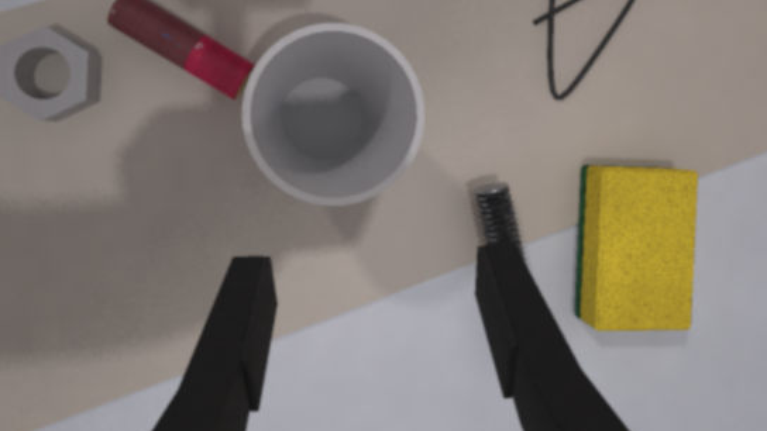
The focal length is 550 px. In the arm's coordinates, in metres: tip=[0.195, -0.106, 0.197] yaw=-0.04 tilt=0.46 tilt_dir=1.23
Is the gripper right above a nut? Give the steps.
Nut: pixel (24, 68)
Going straight down, the gripper lands at: (331, 202)
Gap right in the picture ≈ -0.138 m
Gap up in the picture ≈ 0.064 m
Picture right, in the arm's axes = (cos(yaw), sin(yaw)) = (cos(-0.04), sin(-0.04)) = (0.999, -0.040)
Picture up, in the arm's axes = (-sin(yaw), cos(yaw)) = (0.040, 0.999)
Move = gap right × picture right + gap up × picture up = -0.138 × (0.999, -0.040) + 0.064 × (0.040, 0.999) = (-0.135, 0.069) m
New position = tip + move = (0.195, -0.106) + (-0.135, 0.069) = (0.060, -0.037) m
Distance to move = √((-0.135)² + 0.069²) = 0.152 m
Lined up (within 0.02 m)? 0.152 ≥ 0.02, so no
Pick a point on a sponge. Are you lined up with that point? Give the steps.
Sponge: pixel (636, 248)
Going straight down, the gripper lands at: (331, 202)
Gap right in the picture ≈ 0.167 m
Gap up in the picture ≈ -0.045 m
Picture right, in the arm's axes = (cos(yaw), sin(yaw)) = (cos(-0.04), sin(-0.04)) = (0.999, -0.040)
Picture up, in the arm's axes = (-sin(yaw), cos(yaw)) = (0.040, 0.999)
Move = gap right × picture right + gap up × picture up = 0.167 × (0.999, -0.040) + (-0.045) × (0.040, 0.999) = (0.165, -0.052) m
New position = tip + move = (0.195, -0.106) + (0.165, -0.052) = (0.360, -0.158) m
Distance to move = √(0.165² + (-0.052)²) = 0.173 m
Lined up (within 0.02 m)? 0.173 ≥ 0.02, so no
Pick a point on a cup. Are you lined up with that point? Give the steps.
Cup: pixel (333, 114)
Going straight down, the gripper lands at: (331, 202)
Gap right in the picture ≈ 0.009 m
Gap up in the picture ≈ 0.034 m
Picture right, in the arm's axes = (cos(yaw), sin(yaw)) = (cos(-0.04), sin(-0.04)) = (0.999, -0.040)
Picture up, in the arm's axes = (-sin(yaw), cos(yaw)) = (0.040, 0.999)
Move = gap right × picture right + gap up × picture up = 0.009 × (0.999, -0.040) + 0.034 × (0.040, 0.999) = (0.010, 0.034) m
New position = tip + move = (0.195, -0.106) + (0.010, 0.034) = (0.205, -0.072) m
Distance to move = √(0.010² + 0.034²) = 0.035 m
Lined up (within 0.02 m)? 0.035 ≥ 0.02, so no
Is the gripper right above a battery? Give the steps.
Battery: pixel (179, 42)
Going straight down, the gripper lands at: (331, 202)
Gap right in the picture ≈ -0.064 m
Gap up in the picture ≈ 0.073 m
Picture right, in the arm's axes = (cos(yaw), sin(yaw)) = (cos(-0.04), sin(-0.04)) = (0.999, -0.040)
Picture up, in the arm's axes = (-sin(yaw), cos(yaw)) = (0.040, 0.999)
Move = gap right × picture right + gap up × picture up = -0.064 × (0.999, -0.040) + 0.073 × (0.040, 0.999) = (-0.061, 0.075) m
New position = tip + move = (0.195, -0.106) + (-0.061, 0.075) = (0.134, -0.031) m
Distance to move = √((-0.061)² + 0.075²) = 0.097 m
Lined up (within 0.02 m)? 0.097 ≥ 0.02, so no
